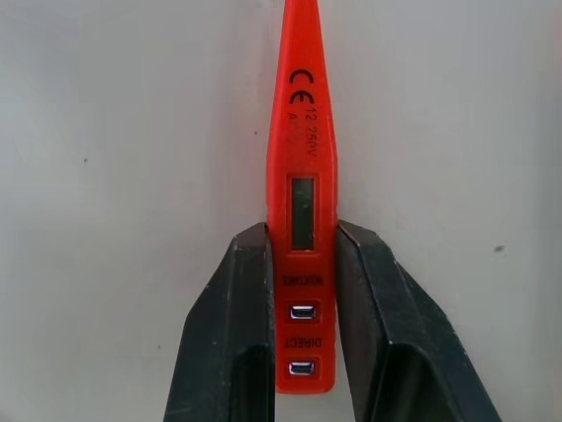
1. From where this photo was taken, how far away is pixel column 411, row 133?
10.3 centimeters.
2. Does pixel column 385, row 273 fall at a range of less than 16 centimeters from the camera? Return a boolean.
True
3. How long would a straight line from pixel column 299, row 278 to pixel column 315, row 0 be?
6.4 centimeters.
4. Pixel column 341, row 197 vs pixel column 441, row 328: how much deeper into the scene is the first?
3.6 centimeters.
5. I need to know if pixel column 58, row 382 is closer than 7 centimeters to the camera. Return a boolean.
False
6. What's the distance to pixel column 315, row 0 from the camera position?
8.9 centimeters.
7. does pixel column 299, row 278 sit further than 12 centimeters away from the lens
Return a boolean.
False
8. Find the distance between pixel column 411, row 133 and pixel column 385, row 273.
4.7 centimeters.
